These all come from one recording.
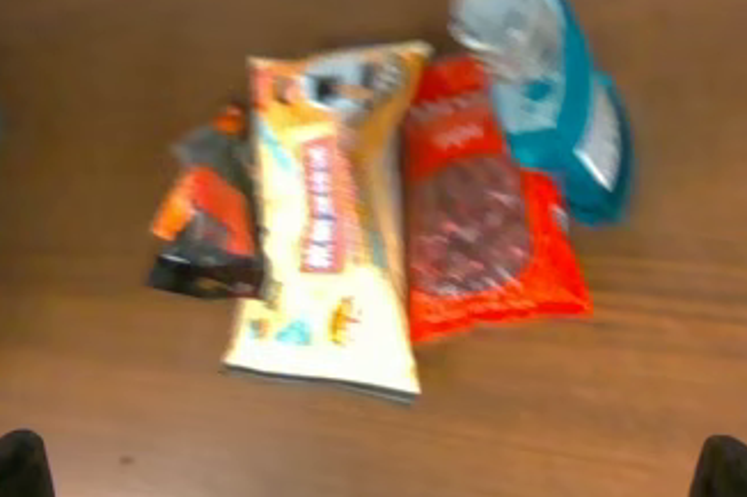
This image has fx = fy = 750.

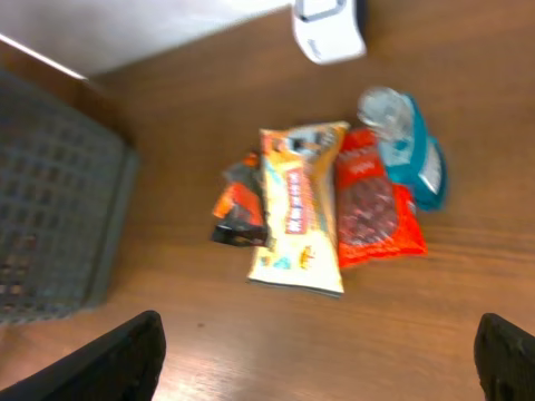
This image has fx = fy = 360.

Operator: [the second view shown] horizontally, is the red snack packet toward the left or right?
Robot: Right
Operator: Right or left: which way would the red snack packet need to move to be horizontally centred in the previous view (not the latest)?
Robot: Left
